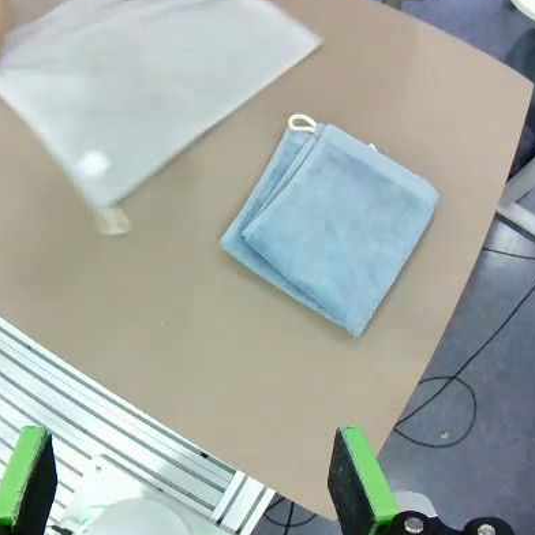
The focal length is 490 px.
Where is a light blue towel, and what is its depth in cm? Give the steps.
Location: (335, 217)
Endpoints: (263, 179), (402, 266)
Size in pixels = √((402 − 263)² + (266 − 179)²) = 164 px
Actual size ≈ 17.6 cm
Distance from the camera = focal length × actual size / size in pixels = 490 × 17.6 / 164 = 52.6 cm
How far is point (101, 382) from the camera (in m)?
0.54
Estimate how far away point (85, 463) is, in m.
0.67
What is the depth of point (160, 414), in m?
0.53
